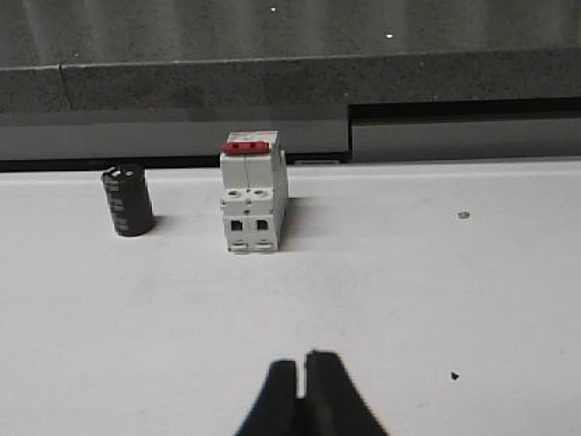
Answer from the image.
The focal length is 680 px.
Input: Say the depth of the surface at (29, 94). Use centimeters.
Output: 56.2 cm
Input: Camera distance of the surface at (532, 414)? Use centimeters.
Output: 32.7 cm
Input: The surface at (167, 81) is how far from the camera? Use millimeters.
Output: 545 mm
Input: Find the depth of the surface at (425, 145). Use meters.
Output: 0.571 m
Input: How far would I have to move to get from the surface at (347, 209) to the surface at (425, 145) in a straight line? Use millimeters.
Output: 105 mm
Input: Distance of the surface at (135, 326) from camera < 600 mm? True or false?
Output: true
